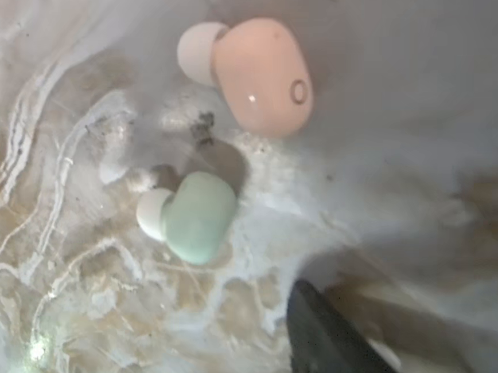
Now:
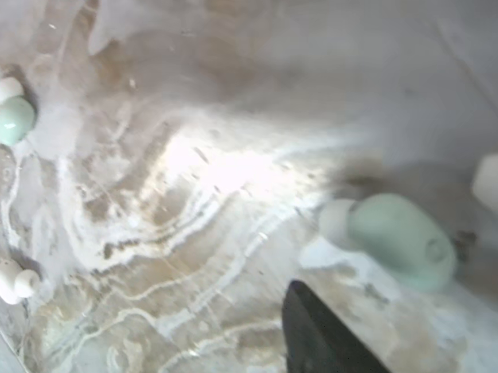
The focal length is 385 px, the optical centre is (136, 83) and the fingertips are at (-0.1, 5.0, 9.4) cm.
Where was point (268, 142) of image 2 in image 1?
[48, 63]
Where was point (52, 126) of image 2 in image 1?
out of view
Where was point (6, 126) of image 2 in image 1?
out of view
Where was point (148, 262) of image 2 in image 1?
out of view
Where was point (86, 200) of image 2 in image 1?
out of view
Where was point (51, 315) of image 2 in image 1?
out of view
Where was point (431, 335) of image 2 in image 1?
[206, 223]
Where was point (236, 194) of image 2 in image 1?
[39, 124]
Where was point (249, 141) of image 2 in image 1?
[34, 67]
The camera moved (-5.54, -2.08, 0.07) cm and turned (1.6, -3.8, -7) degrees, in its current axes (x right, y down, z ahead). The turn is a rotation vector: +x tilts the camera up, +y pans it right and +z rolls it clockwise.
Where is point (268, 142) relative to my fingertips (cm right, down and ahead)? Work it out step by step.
Same point in image 1: (48, 63)
Lens distortion: small
Without the rotation = (48, 63) rotated by (-1.6, 3.8, 7) degrees = (77, 65)
Disparity in x = 77 - 268 = -191 px
Pixels from centre = 77 - 136 = -59 px
Depth = (focal length × move right - pixels from centre × move ahead) / disparity = (385 × (-5.54) - (-59) × 0.07) / (-191) = (-2132.9 - (-4.13)) / (-191) = -2128.77 / (-191) = 11.1 cm
Right of the camera = (x - centre x) × depth / focal length = (268 - 136) × 11.1 / 385 = 3.8 cm
Down from the camera = (y - centre y) × depth / focal length = (142 - 83) × 11.1 / 385 = 1.7 cm
Offset = (right, down, depth) - fingertips = (3.8, 1.7, 11.1) - (-0.1, 5.0, 9.4) = (3.9, -3.3, 1.7) cm
Between the fingers? no
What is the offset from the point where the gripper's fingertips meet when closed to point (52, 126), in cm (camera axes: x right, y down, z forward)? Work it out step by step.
Same point in image 1: out of view, so can't triangulate
Depth ≈ 16.6 cm
Right of the camera ≈ -3.6 cm
Down from the camera ≈ 1.7 cm
Offset = (right, down, depth) - fingertips = (-3.6, 1.7, 16.6) - (-0.1, 5.0, 9.4) = (-3.5, -3.3, 7.2) cm
Between the fingers? no
